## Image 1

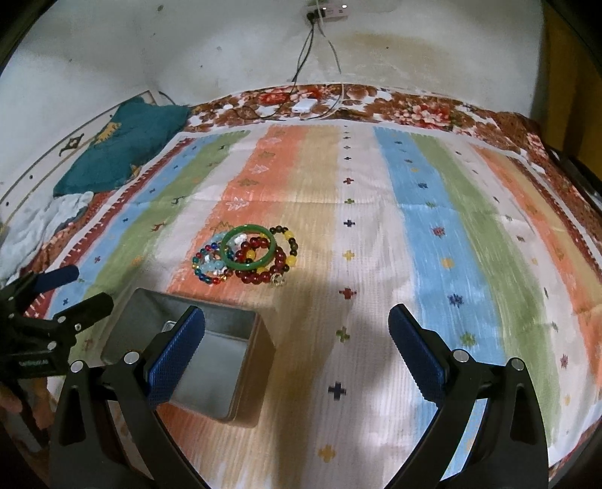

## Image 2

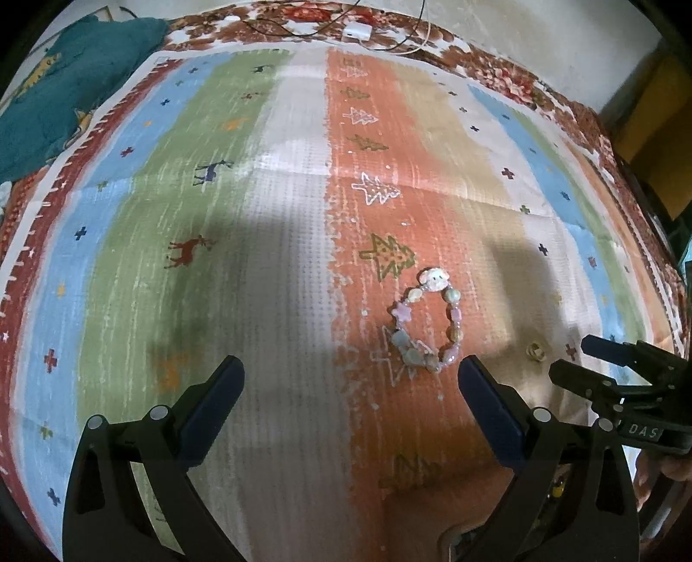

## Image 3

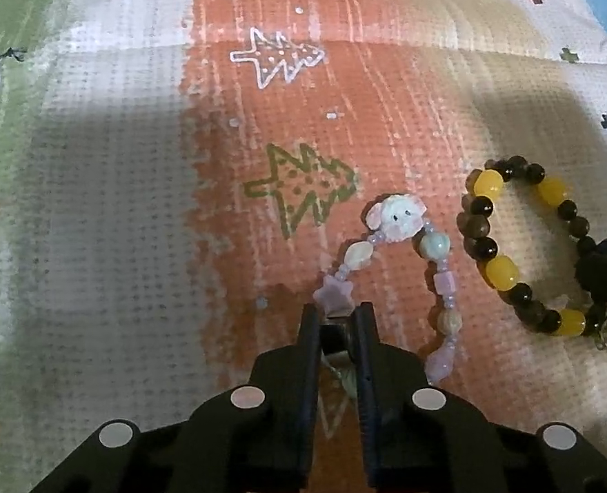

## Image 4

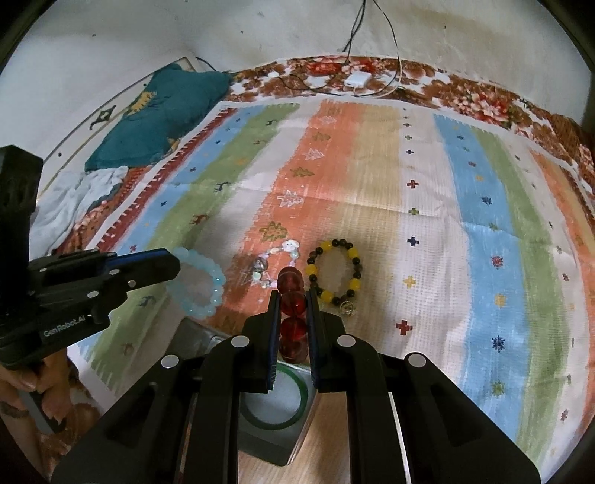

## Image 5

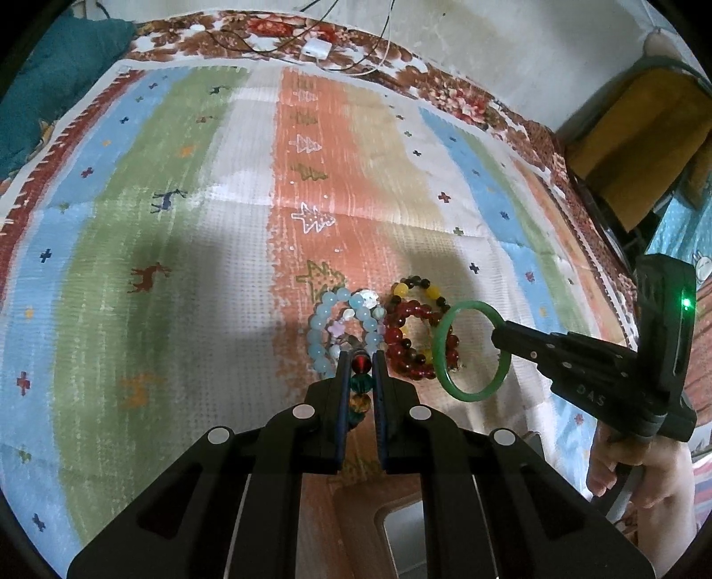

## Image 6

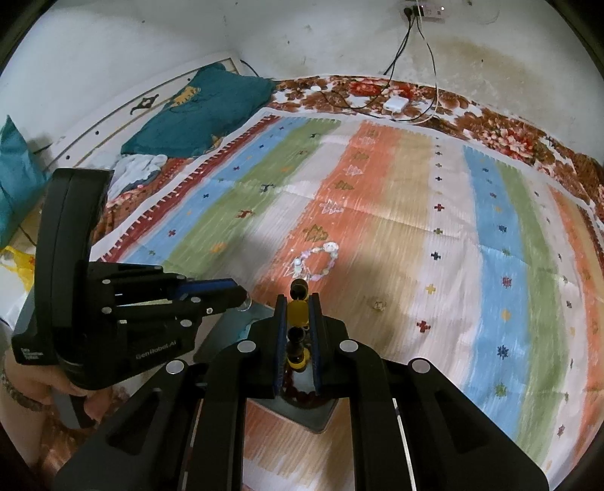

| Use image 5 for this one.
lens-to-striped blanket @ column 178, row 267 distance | 17.4 cm |
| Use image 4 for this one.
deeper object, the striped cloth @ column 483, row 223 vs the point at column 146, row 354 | The striped cloth @ column 483, row 223 |
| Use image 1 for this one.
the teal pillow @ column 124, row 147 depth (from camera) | 55.6 cm |
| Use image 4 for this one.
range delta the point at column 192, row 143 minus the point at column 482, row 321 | 36.9 cm |
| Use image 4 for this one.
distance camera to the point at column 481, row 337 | 18.5 cm |
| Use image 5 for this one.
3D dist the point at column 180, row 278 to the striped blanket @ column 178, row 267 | 1.0 cm |
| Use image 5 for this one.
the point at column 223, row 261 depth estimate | 19.3 cm |
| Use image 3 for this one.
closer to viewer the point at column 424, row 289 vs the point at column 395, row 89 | The point at column 424, row 289 |
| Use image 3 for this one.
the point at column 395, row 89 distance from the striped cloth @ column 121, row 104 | 12.1 cm |
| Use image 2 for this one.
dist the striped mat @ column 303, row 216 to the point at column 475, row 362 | 14.9 cm |
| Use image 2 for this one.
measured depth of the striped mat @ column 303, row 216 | 18.8 cm |
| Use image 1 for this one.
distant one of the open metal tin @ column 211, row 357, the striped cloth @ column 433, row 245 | The striped cloth |
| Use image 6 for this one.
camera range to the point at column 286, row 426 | 19.4 cm |
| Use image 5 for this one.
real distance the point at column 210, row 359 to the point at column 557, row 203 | 100.3 cm |
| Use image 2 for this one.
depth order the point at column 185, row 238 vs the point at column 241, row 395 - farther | The point at column 185, row 238 |
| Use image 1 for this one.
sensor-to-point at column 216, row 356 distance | 20.7 cm |
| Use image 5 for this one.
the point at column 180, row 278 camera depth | 17.1 cm |
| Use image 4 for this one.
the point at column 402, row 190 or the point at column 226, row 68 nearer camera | The point at column 402, row 190 |
